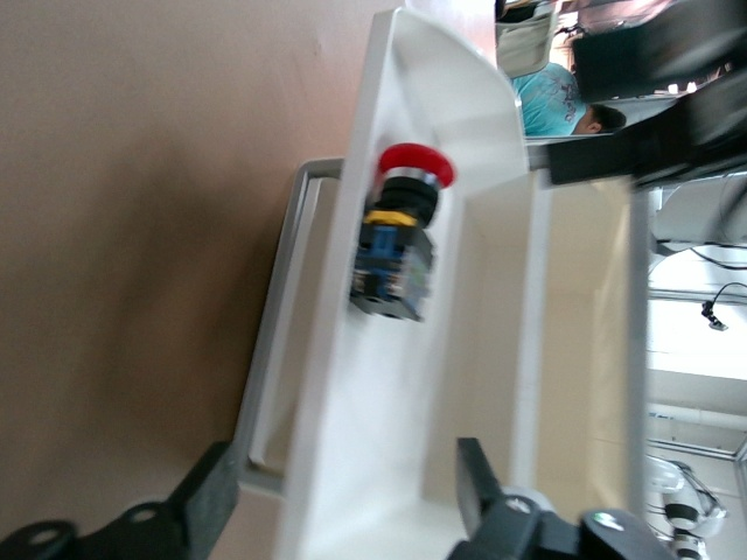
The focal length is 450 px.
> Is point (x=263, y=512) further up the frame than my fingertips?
no
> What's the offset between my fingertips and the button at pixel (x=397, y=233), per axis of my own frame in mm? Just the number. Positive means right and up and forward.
(20, 82, 55)
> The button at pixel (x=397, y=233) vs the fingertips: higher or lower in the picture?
higher
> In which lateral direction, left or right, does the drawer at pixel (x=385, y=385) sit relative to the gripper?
right
